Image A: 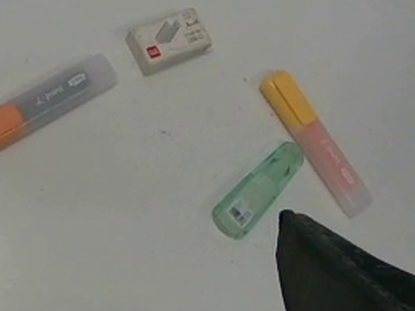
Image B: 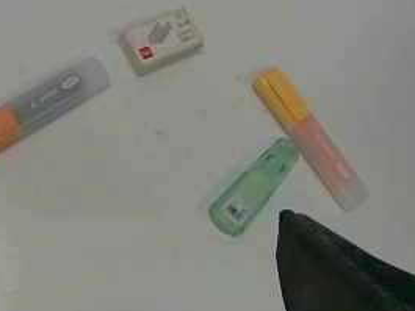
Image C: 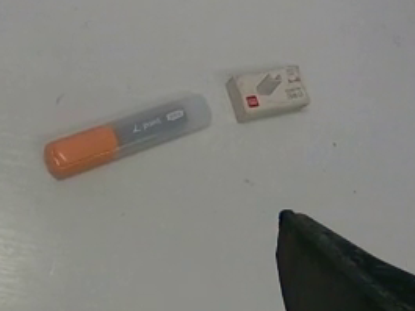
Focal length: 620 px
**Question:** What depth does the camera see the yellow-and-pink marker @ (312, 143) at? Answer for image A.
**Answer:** ~44.2 cm.

